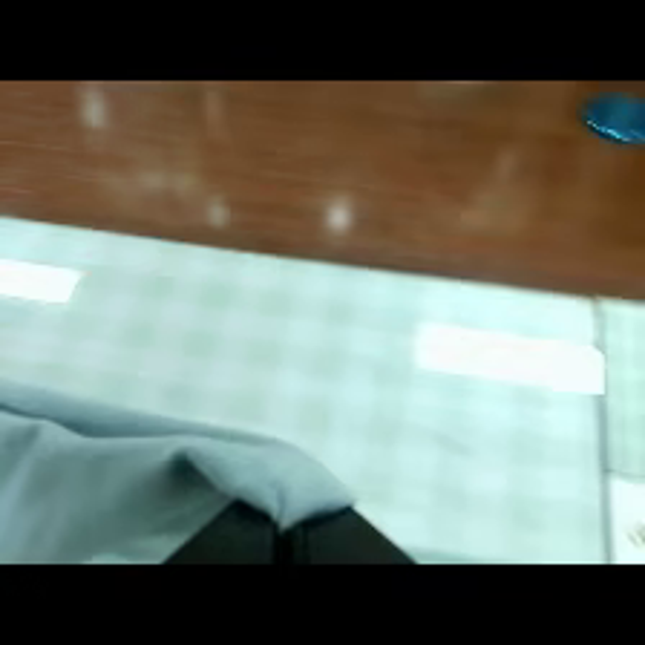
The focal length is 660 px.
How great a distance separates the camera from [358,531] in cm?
14.6
